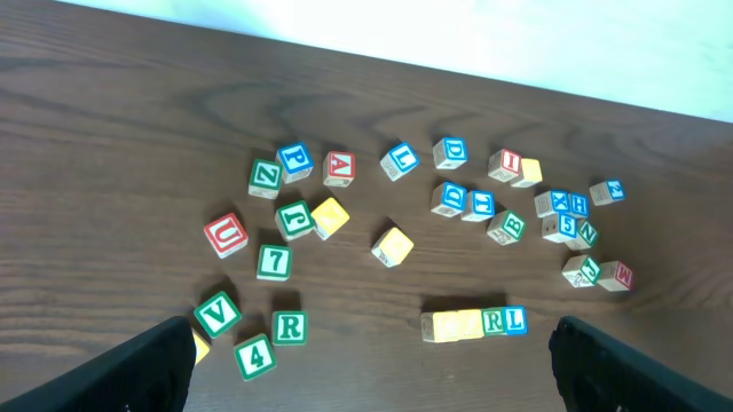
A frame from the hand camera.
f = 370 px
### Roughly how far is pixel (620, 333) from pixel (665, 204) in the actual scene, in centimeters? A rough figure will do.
approx 26 cm

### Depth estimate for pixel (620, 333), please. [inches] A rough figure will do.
I'd say 20 in.

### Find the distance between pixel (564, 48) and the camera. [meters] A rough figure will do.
Close to 0.51 m.

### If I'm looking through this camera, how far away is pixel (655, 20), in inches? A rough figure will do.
18 in from the camera.

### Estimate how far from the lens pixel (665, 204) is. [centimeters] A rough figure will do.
I'd estimate 61 cm.

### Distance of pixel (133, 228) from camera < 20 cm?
No

